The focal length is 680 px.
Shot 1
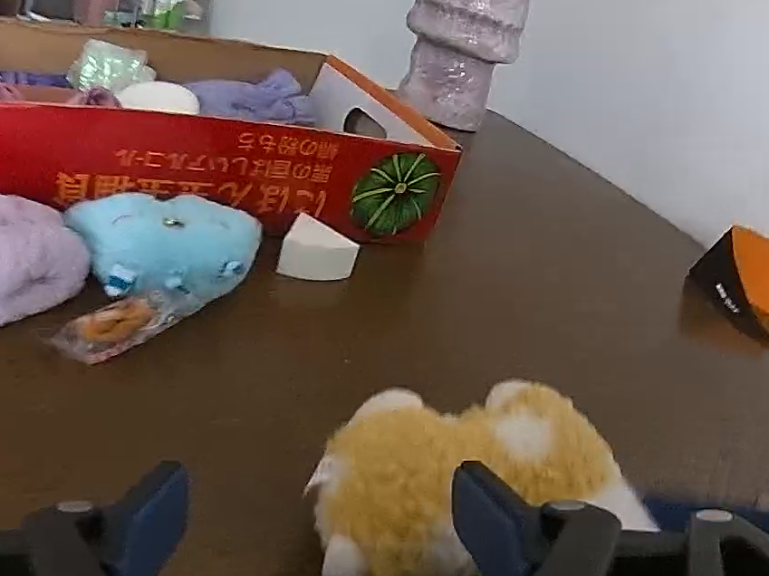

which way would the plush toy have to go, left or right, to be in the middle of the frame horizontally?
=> Right
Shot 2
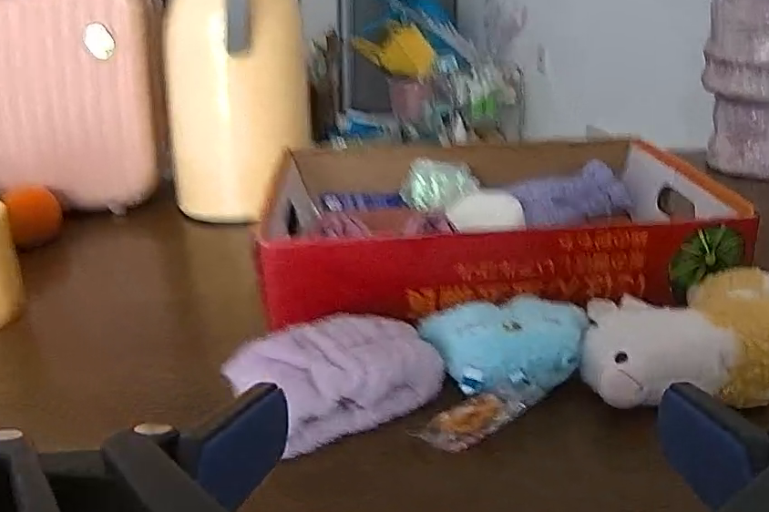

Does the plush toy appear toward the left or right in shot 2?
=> Right
